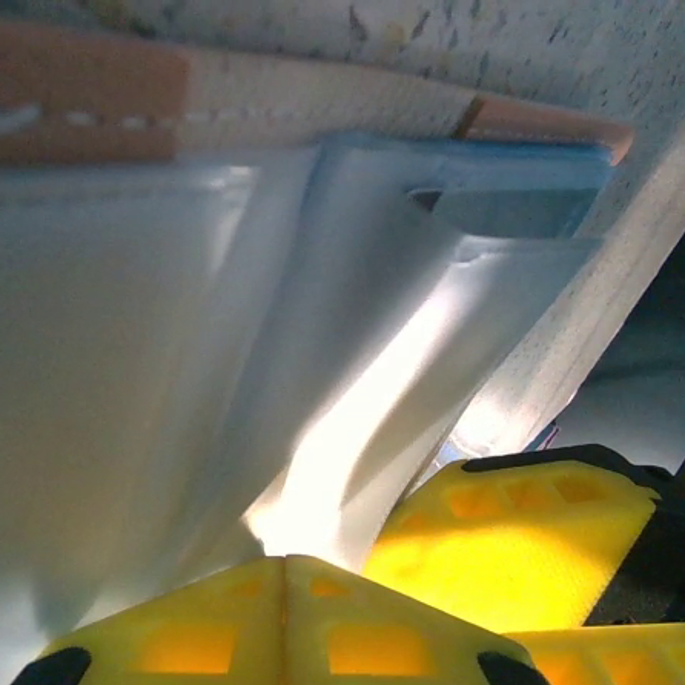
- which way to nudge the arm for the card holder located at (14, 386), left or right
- left
